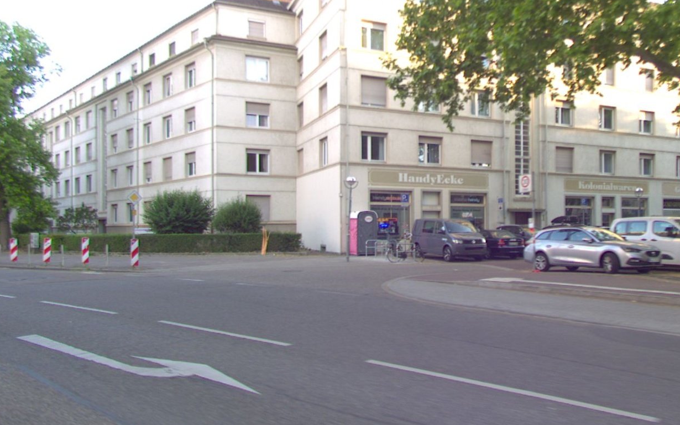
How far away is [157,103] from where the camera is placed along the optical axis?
1714 inches

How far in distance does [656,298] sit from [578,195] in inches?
1039

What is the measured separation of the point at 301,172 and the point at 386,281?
74.7ft

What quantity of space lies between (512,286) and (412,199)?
18.2 metres

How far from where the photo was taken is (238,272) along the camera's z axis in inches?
810

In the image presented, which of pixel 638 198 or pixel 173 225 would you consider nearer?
pixel 173 225

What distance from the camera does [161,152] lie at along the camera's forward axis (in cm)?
4282

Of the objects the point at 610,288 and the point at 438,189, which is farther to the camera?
the point at 438,189

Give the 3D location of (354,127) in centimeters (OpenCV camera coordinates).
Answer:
(81, -443, 2999)

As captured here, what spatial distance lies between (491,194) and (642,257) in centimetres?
1810

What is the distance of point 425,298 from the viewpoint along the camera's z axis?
1178 centimetres

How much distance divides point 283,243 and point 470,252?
10.0m

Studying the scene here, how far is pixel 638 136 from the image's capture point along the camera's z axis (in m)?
37.1

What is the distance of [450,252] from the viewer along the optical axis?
24.7 metres

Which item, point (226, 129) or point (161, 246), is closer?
point (161, 246)

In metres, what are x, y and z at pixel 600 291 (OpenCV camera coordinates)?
(5.70, 1.68, 11.53)

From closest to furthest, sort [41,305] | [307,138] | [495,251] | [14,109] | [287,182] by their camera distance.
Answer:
[41,305], [495,251], [307,138], [287,182], [14,109]

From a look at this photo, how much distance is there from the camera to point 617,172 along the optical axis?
1432 inches

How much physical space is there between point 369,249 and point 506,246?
679cm

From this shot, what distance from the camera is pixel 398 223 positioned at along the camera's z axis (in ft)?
102

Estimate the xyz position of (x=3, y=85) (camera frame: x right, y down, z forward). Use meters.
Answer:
(-22.95, -8.47, 40.83)

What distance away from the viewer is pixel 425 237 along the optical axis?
26.8 m

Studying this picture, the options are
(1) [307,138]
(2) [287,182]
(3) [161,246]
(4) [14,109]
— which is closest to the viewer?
(3) [161,246]
